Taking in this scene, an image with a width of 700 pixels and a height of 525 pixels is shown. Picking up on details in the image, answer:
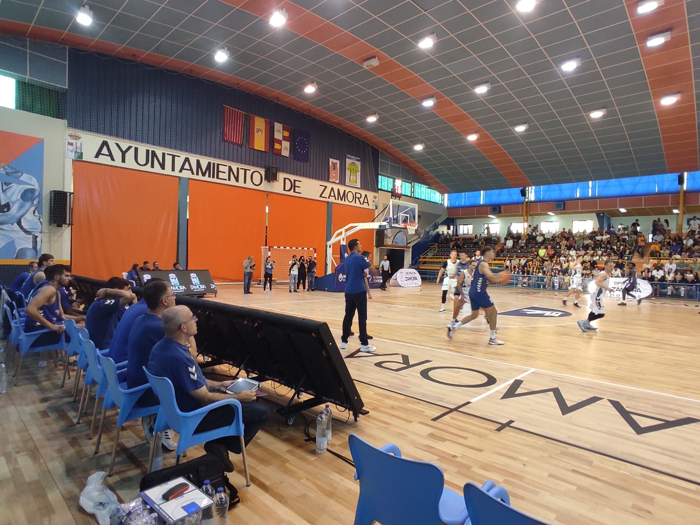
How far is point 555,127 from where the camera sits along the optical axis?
18.2 metres

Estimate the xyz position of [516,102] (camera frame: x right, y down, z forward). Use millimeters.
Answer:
(6751, -6502, 16219)

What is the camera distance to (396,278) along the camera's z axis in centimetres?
2255

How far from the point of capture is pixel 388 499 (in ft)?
5.64

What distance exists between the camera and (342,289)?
700 inches

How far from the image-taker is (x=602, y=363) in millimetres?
6289

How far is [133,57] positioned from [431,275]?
20.5 meters

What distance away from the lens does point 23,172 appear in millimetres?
12211

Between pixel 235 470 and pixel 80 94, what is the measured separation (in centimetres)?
1524

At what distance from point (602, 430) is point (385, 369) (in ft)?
8.61

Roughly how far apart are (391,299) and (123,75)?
1264 centimetres

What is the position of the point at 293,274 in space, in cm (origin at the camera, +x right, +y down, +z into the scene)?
(-247, 51, 1734)

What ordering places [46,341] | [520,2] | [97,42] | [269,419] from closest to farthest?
[269,419], [46,341], [520,2], [97,42]

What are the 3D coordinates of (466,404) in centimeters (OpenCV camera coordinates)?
(126, 154, 433)

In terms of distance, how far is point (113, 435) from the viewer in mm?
3469

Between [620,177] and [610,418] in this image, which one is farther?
[620,177]

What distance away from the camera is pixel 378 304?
1312 cm

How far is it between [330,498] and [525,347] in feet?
19.0

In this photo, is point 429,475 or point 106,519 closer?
point 429,475

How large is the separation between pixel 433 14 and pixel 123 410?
1215 cm

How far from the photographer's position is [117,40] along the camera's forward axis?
12.9m

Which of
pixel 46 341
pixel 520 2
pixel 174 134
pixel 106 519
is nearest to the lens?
pixel 106 519

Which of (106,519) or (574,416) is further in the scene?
(574,416)
